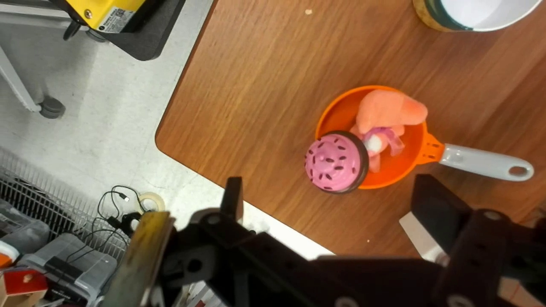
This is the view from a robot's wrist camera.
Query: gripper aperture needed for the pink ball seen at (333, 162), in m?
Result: 0.047 m
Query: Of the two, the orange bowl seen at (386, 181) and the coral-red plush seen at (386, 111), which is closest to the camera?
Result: the coral-red plush
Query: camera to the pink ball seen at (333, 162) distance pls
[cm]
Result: 22.2 cm
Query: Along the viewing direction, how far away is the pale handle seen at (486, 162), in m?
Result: 0.239 m
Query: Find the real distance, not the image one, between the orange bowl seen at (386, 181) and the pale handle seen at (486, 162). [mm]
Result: 74 mm
